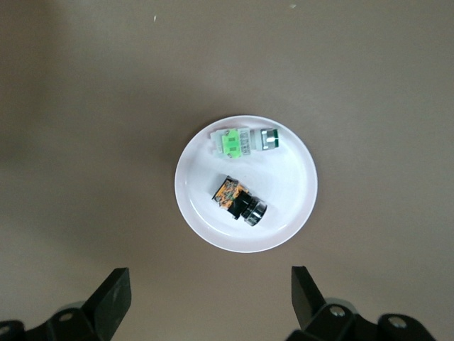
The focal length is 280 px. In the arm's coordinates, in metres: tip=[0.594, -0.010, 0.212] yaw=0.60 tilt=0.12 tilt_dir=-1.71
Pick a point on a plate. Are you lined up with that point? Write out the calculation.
Plate: at (279, 175)
Where the gripper would land: (231, 187)
Error right in the picture ≈ 0.063 m
Error up in the picture ≈ 0.011 m
Picture right, in the arm's axes = (cos(yaw), sin(yaw)) = (cos(0.60), sin(0.60)) = (0.825, 0.565)
Picture up, in the arm's axes = (-sin(yaw), cos(yaw)) = (-0.565, 0.825)
Move = error right × picture right + error up × picture up = 0.063 × (0.825, 0.565) + 0.011 × (-0.565, 0.825) = (0.046, 0.045) m
New position = tip + move = (0.594, -0.010) + (0.046, 0.045) = (0.640, 0.035) m
Distance to move = √(0.046² + 0.045²) = 0.064 m
Lined up (within 0.02 m)? 0.064 ≥ 0.02, so no
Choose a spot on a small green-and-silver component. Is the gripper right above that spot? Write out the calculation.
Small green-and-silver component: at (235, 142)
Where the gripper would land: (231, 187)
Error right in the picture ≈ 0.007 m
Error up in the picture ≈ 0.058 m
Picture right, in the arm's axes = (cos(yaw), sin(yaw)) = (cos(0.60), sin(0.60)) = (0.825, 0.565)
Picture up, in the arm's axes = (-sin(yaw), cos(yaw)) = (-0.565, 0.825)
Move = error right × picture right + error up × picture up = 0.007 × (0.825, 0.565) + 0.058 × (-0.565, 0.825) = (-0.027, 0.052) m
New position = tip + move = (0.594, -0.010) + (-0.027, 0.052) = (0.567, 0.042) m
Distance to move = √((-0.027)² + 0.052²) = 0.059 m
Lined up (within 0.02 m)? 0.059 ≥ 0.02, so no
